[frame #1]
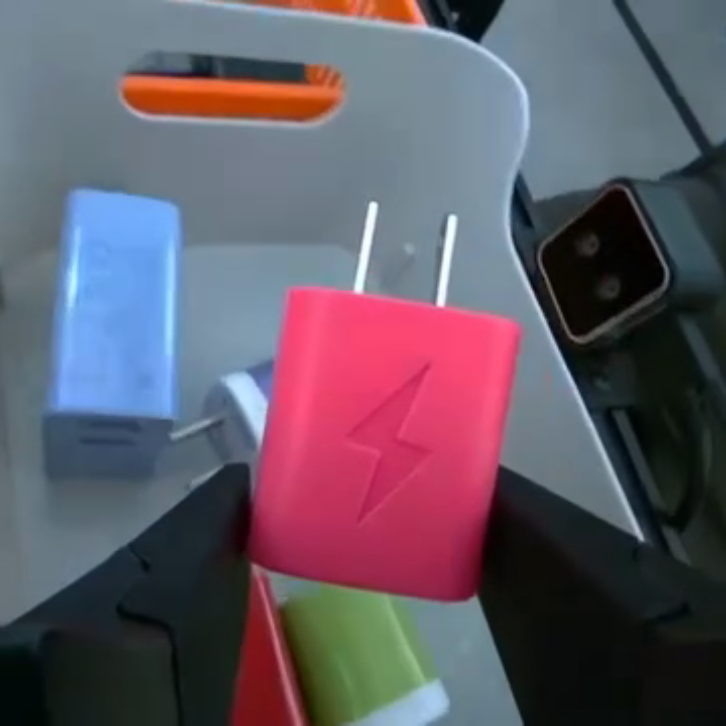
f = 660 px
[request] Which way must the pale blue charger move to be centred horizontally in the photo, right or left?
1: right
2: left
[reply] 1
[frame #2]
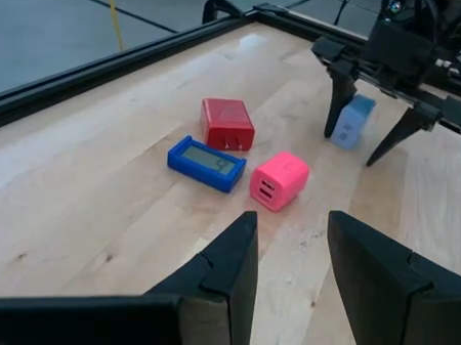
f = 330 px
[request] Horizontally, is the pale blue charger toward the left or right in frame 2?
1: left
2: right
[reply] 2
